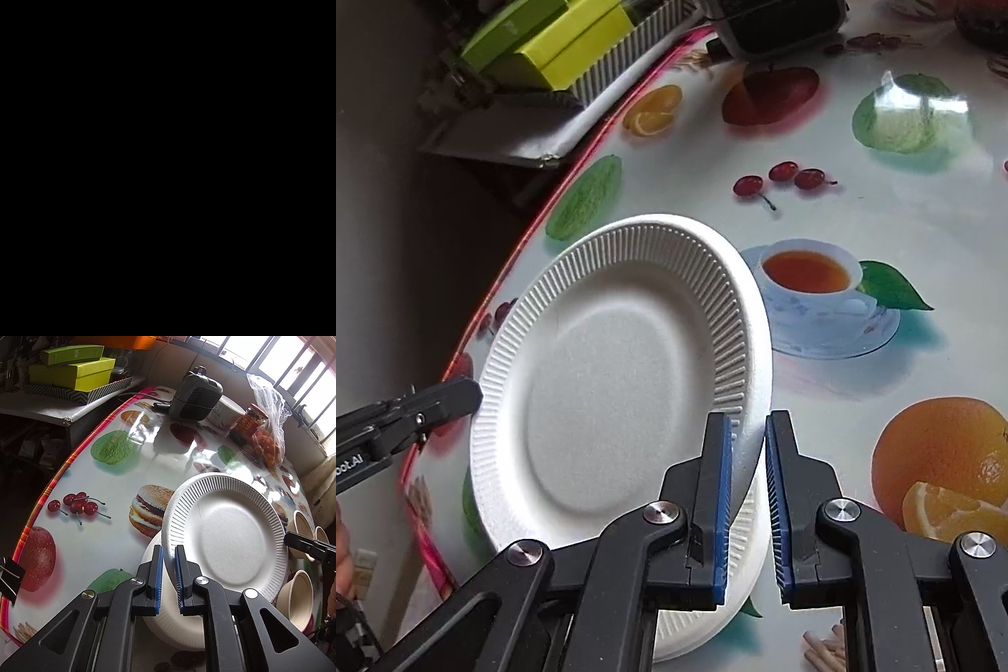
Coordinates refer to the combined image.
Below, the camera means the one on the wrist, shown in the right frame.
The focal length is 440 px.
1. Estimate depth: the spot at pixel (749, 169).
Approximately 11.0 inches.
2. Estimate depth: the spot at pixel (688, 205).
Approximately 11.6 inches.
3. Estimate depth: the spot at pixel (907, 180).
Approximately 8.4 inches.
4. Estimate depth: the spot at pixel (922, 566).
Approximately 2.4 inches.
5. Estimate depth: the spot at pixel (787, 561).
Approximately 2.7 inches.
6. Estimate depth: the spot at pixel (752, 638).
Approximately 6.4 inches.
